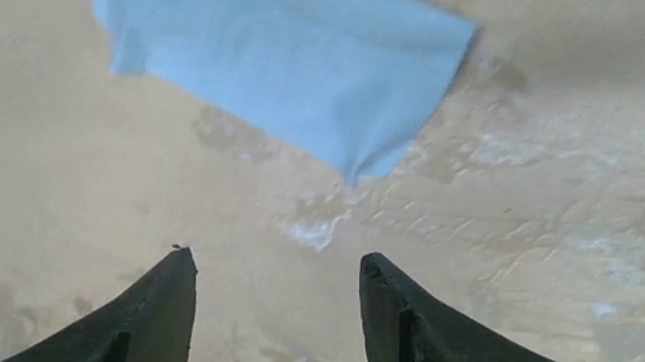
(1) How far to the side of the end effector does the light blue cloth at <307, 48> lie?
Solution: Close to 1.0 centimetres to the right.
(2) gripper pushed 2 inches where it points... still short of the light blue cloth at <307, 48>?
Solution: yes
